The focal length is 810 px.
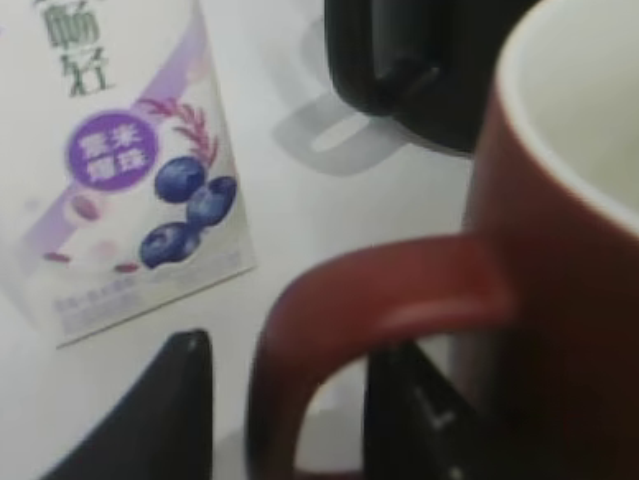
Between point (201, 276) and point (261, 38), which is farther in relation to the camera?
point (261, 38)

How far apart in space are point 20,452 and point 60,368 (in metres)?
0.022

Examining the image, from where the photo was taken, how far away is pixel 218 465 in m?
0.162

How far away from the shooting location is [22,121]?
0.152m

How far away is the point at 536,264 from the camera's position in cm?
11.0

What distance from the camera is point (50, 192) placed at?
163 mm

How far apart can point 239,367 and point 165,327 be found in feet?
0.075

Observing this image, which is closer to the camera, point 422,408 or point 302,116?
point 422,408

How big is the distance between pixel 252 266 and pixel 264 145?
53 mm

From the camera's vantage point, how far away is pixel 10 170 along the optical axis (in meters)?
0.157

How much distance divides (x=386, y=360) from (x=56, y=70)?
8.5cm

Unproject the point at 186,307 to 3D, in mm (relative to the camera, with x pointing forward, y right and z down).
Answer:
(194, -32, 16)

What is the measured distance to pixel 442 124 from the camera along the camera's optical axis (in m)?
0.225

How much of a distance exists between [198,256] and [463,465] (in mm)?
114

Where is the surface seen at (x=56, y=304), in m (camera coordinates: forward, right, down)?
(0.180, -0.059, 0.014)

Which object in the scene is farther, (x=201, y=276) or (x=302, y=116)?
(x=302, y=116)

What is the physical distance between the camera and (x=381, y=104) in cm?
20.6

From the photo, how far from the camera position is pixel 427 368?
10.6cm

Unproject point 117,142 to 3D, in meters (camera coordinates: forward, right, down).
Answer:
(0.162, -0.041, -0.020)

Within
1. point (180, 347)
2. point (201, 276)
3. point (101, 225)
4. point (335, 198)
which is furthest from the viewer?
point (335, 198)

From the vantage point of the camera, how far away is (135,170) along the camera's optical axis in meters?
0.168

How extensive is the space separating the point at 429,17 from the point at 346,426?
0.105 metres

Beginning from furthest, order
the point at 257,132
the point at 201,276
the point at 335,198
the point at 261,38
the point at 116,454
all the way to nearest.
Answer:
the point at 261,38, the point at 257,132, the point at 335,198, the point at 201,276, the point at 116,454
